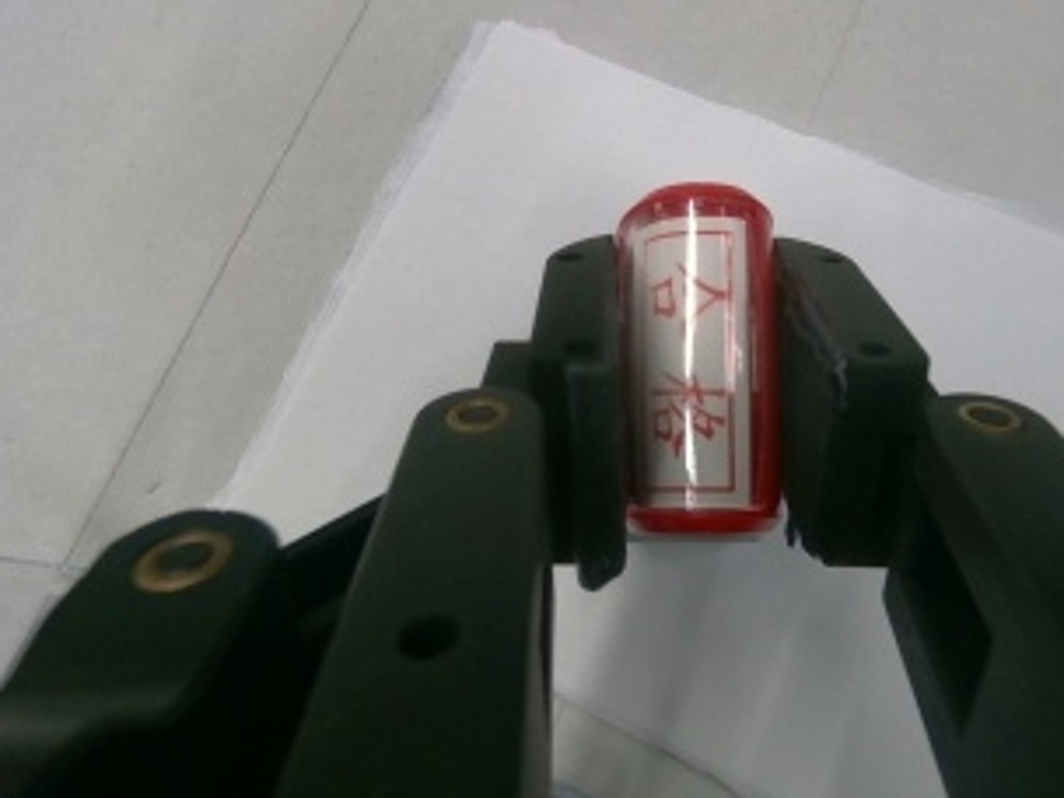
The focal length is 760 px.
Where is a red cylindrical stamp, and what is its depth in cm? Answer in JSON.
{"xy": [694, 362], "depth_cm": 10.3}
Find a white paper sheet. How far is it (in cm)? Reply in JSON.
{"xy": [1020, 309], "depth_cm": 13.4}
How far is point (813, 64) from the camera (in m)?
0.145
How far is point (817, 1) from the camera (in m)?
0.147
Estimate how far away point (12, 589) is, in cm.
13.5
